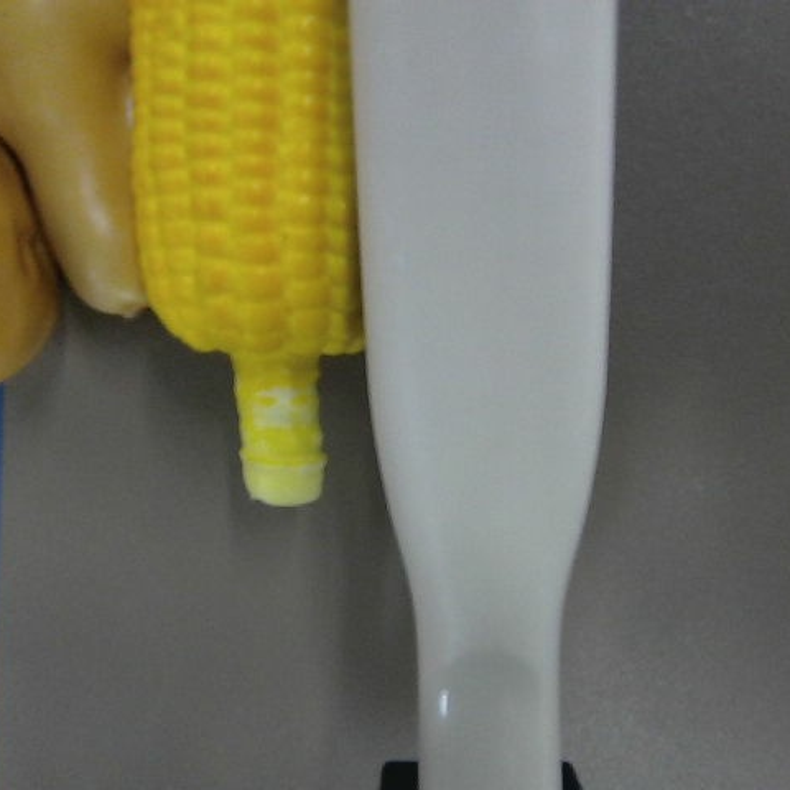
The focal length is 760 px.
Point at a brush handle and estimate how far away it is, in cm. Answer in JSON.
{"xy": [483, 97], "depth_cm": 10.9}
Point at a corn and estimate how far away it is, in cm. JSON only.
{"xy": [244, 198], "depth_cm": 13.1}
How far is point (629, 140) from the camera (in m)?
0.16
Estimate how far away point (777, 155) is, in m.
0.16
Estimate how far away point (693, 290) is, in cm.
16.7
